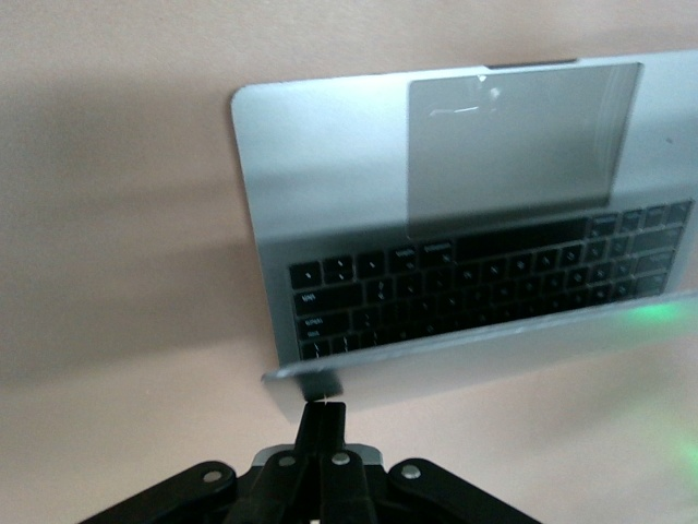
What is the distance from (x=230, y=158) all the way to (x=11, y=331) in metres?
0.145

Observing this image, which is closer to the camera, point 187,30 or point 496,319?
point 187,30

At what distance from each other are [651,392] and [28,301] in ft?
1.598

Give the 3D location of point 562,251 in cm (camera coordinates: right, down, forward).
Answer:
(13.9, -1.0, 27.9)

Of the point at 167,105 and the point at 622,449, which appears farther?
the point at 622,449

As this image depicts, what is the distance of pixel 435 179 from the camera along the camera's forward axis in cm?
23.2

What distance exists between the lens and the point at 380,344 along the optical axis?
27.7cm

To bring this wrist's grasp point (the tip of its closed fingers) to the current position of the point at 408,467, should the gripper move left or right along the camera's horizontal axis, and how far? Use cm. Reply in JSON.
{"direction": "right", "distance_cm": 2.5}

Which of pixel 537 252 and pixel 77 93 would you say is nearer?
pixel 77 93

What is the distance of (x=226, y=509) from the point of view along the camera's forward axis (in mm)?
106

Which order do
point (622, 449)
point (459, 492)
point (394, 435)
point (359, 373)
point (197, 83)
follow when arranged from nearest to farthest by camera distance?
1. point (459, 492)
2. point (359, 373)
3. point (197, 83)
4. point (394, 435)
5. point (622, 449)

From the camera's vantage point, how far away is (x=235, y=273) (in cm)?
23.1

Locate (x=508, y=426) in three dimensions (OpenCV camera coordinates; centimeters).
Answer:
(13.4, 13.6, 36.0)

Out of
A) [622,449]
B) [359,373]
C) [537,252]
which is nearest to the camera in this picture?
[359,373]

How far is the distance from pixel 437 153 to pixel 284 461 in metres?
0.170

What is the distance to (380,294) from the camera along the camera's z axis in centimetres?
25.9

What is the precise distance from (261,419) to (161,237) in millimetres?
144

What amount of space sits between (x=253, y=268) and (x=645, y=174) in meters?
0.250

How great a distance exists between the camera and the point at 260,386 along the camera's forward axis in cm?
27.2

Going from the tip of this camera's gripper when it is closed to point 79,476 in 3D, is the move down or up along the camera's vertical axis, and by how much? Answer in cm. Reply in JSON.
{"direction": "down", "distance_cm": 7.3}

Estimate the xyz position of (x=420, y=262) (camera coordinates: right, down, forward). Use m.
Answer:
(0.041, -0.003, 0.255)

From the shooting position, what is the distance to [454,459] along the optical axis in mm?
362

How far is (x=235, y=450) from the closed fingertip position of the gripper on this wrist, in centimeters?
16.1

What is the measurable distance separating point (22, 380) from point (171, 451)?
0.325 feet

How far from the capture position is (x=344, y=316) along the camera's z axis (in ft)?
0.852

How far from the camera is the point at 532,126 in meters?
0.232

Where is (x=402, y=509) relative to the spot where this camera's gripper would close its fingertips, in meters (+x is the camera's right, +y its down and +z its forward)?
(0.023, -0.001, -0.058)
